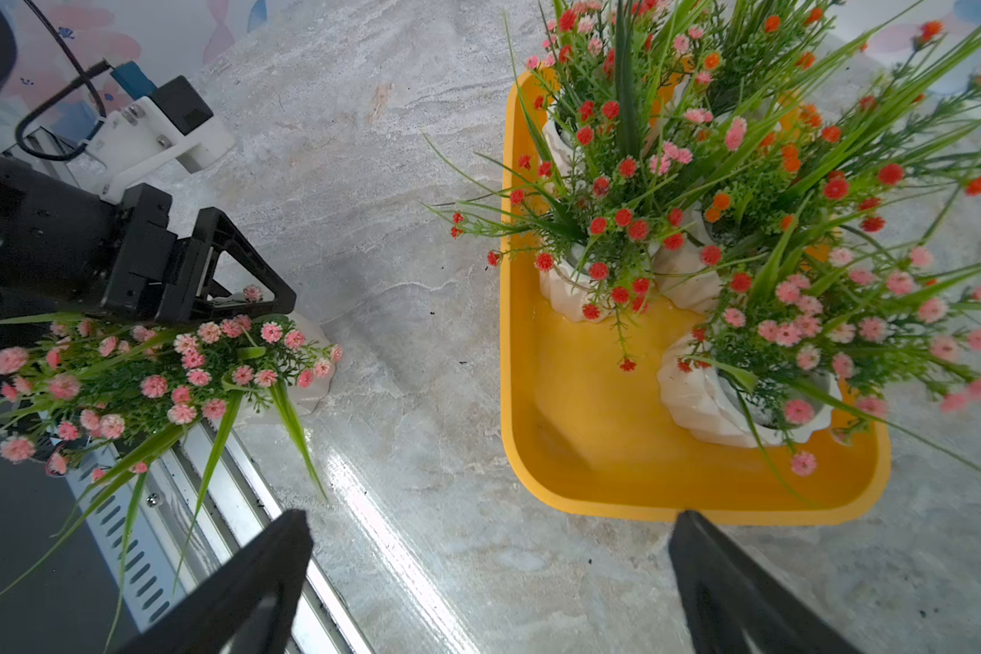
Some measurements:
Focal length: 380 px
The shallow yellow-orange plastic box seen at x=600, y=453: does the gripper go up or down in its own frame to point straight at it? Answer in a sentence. To aim directly at the shallow yellow-orange plastic box seen at x=600, y=453, the end effector must shift, in its own frame, down.
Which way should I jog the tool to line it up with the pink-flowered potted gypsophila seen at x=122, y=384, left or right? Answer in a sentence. Horizontally, the pink-flowered potted gypsophila seen at x=122, y=384 is offset from the gripper to the left.
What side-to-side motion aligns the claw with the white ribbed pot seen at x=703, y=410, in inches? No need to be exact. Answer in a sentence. The side-to-side move that centers the gripper on the white ribbed pot seen at x=703, y=410 is 6 inches to the right.
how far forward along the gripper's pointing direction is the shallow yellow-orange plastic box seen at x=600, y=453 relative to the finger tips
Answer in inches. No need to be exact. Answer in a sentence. The forward offset of the shallow yellow-orange plastic box seen at x=600, y=453 from the gripper's fingertips along the approach axis is 7 inches.
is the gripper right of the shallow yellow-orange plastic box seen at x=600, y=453 no
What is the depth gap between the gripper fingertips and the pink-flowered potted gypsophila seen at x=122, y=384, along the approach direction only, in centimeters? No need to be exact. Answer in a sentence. The gripper's remaining advance to be level with the pink-flowered potted gypsophila seen at x=122, y=384 is 10 centimeters.
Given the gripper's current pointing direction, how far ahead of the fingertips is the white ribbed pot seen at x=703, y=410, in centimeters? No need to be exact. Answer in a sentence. Looking down the gripper's axis, the fingertips are behind the white ribbed pot seen at x=703, y=410 by 16 centimeters.
